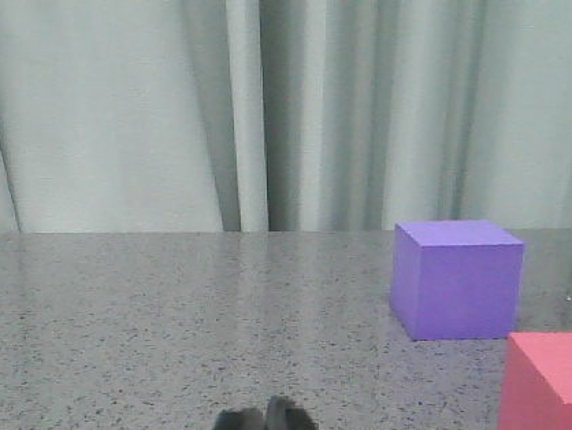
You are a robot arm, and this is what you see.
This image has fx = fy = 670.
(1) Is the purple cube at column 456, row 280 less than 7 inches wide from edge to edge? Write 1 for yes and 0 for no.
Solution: 1
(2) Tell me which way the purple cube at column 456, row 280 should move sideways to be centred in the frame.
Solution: Left
